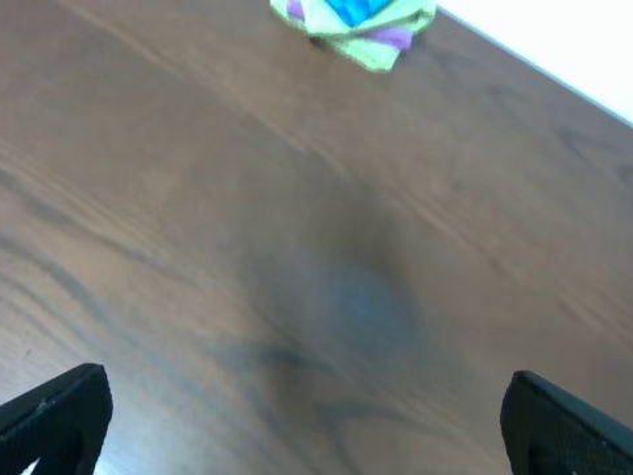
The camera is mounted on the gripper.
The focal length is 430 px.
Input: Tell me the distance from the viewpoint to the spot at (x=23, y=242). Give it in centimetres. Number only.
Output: 34.1
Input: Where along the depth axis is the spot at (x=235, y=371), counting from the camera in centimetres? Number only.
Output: 34.5
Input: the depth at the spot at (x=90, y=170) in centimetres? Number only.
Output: 38.1
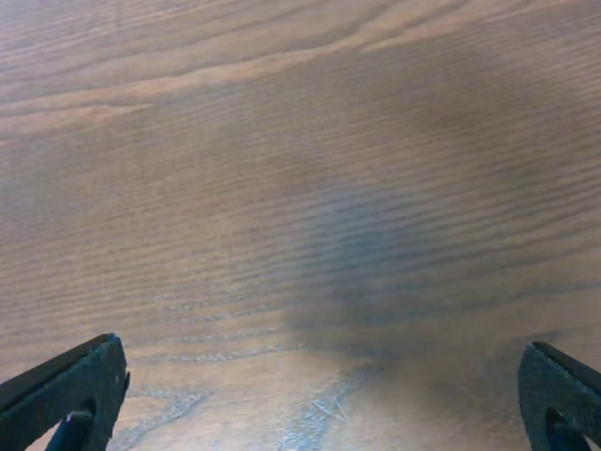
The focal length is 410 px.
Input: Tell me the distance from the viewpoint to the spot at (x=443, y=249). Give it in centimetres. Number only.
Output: 19.4
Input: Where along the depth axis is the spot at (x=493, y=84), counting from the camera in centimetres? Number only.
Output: 22.2
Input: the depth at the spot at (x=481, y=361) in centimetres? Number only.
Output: 17.3
